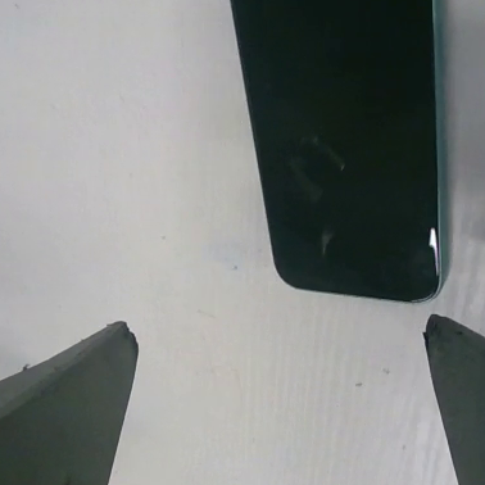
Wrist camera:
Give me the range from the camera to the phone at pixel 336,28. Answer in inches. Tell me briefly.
Looks like 6.4 in.
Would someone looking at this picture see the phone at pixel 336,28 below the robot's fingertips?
No.
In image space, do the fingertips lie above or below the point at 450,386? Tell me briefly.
In the picture, the fingertips are above the point at 450,386.
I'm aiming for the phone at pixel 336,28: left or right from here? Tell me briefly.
My answer: right.
